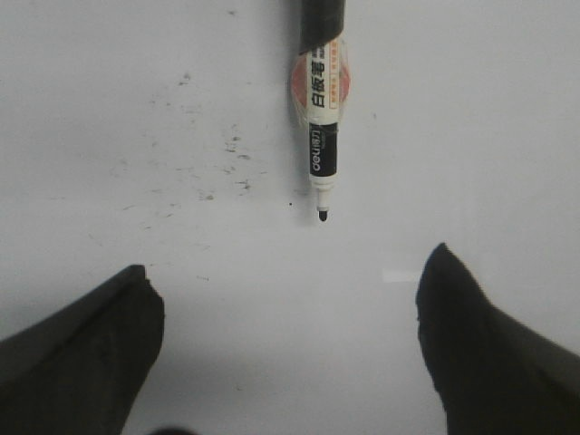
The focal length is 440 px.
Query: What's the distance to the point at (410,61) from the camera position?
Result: 23 cm
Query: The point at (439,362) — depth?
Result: 10 cm
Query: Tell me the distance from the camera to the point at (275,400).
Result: 34 cm
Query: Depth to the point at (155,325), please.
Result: 11 cm
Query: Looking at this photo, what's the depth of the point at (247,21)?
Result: 22 cm
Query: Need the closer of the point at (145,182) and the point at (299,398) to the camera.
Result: The point at (145,182)
